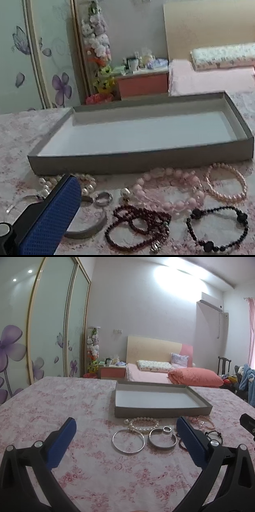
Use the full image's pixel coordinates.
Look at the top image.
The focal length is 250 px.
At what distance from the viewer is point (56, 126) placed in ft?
1.546

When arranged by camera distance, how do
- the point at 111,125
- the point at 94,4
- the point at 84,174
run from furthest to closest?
the point at 94,4, the point at 111,125, the point at 84,174

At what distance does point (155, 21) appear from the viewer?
225.8 cm

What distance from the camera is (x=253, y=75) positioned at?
1.607 meters

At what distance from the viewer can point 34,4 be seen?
5.327 feet

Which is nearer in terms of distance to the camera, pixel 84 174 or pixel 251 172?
pixel 251 172

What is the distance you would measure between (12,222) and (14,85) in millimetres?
1379

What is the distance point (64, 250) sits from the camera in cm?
23.6

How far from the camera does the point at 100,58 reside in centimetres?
230.8

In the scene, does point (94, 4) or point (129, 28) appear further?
point (129, 28)

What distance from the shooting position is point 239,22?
2046 millimetres

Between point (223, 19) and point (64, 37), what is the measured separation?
4.830 ft

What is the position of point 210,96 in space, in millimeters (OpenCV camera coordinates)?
(166, -61, 484)

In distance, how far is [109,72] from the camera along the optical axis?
2346 millimetres

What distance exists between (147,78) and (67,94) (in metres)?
0.719

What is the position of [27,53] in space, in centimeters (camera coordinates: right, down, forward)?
(-72.2, -47.9, 162.0)

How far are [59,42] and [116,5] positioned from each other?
677 mm
